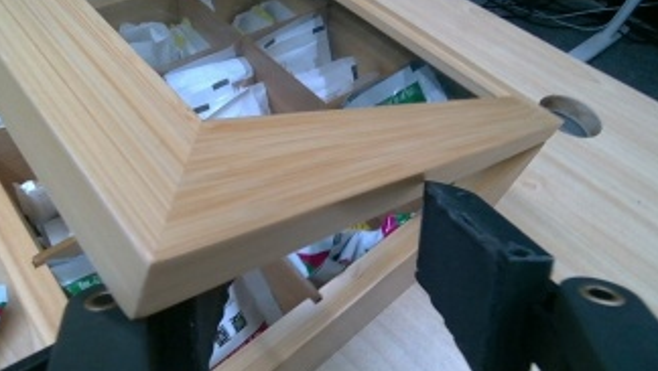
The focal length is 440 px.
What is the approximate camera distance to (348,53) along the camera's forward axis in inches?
11.23

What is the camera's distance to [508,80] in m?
0.39

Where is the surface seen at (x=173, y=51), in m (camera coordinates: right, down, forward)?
(-0.092, -0.080, 0.254)

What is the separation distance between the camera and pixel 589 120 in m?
0.38

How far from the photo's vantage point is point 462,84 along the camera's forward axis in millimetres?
246

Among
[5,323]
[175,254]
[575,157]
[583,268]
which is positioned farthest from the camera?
[575,157]

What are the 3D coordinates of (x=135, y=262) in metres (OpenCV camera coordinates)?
(-0.027, 0.011, 0.058)

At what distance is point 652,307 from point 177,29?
1.073 ft

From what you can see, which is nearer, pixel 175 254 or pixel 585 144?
pixel 175 254

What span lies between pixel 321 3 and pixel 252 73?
0.249 feet

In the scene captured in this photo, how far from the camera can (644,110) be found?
15.60 inches

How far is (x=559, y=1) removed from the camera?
6.254 feet

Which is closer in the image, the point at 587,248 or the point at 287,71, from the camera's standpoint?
the point at 287,71

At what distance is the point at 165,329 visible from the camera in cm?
6.9

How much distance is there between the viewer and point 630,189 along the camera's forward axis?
1.085 ft

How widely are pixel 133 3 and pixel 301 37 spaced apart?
0.339 feet

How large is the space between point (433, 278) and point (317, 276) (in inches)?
3.37

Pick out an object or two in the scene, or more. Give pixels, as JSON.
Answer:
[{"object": "lid", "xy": [165, 246]}]
